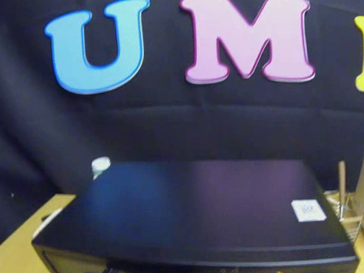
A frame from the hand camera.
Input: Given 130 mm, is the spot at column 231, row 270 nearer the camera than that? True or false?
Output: false
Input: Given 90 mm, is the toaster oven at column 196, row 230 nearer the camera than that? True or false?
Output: false
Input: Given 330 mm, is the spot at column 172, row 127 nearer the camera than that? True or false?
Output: false
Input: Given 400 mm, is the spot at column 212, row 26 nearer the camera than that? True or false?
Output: false
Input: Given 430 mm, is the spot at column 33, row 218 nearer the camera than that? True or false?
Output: false
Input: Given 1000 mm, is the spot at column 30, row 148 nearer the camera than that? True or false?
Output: true
